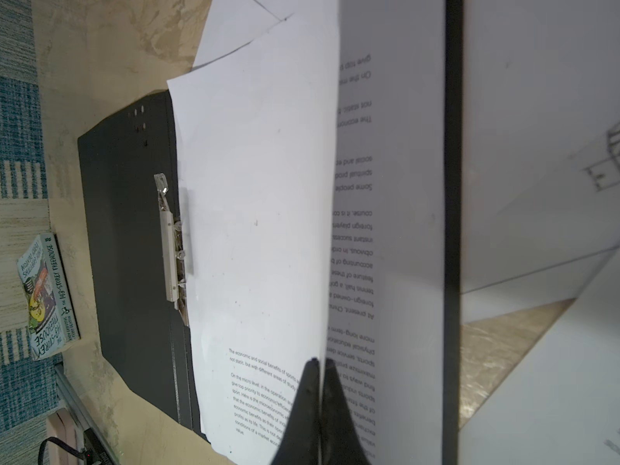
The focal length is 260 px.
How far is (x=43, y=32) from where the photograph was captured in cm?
43.6

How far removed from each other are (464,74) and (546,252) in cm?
7.4

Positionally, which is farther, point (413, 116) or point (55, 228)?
point (55, 228)

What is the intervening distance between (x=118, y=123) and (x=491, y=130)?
0.348 m

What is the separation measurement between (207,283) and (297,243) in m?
0.106

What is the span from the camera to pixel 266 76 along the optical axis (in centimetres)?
16.4

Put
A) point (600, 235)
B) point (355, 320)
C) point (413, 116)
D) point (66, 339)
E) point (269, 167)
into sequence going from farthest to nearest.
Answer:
point (66, 339) → point (269, 167) → point (355, 320) → point (413, 116) → point (600, 235)

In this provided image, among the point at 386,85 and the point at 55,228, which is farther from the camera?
the point at 55,228

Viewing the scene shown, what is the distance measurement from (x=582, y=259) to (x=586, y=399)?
0.050 m

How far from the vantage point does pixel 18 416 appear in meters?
0.602

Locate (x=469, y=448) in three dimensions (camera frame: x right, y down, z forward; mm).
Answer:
(76, 96, 122)

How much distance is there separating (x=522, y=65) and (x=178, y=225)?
0.808 ft

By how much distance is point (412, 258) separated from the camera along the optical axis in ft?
0.412

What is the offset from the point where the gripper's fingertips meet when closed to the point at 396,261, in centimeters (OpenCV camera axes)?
(4.1, -3.6, 3.5)

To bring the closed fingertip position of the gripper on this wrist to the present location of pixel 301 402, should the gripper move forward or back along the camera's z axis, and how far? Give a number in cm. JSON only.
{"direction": "back", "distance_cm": 2.1}

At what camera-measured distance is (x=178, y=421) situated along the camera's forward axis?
0.290 m

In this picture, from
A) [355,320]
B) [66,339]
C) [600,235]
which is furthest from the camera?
[66,339]

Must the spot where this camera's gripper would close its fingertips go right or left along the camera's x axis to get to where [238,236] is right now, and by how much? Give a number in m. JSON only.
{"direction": "left", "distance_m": 0.054}

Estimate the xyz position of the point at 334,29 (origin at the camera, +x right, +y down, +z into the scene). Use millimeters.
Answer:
(13, -100, 136)

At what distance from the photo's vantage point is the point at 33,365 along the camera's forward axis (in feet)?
1.987

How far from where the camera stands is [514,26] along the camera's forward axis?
0.314 ft

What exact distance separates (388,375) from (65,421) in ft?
2.449

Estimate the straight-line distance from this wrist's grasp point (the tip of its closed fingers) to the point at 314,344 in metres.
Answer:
0.072

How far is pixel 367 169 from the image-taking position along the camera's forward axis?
0.132 m

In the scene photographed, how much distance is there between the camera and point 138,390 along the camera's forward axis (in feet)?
1.109

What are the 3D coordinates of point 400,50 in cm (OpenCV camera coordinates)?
(4.1, -7.8, 11.8)
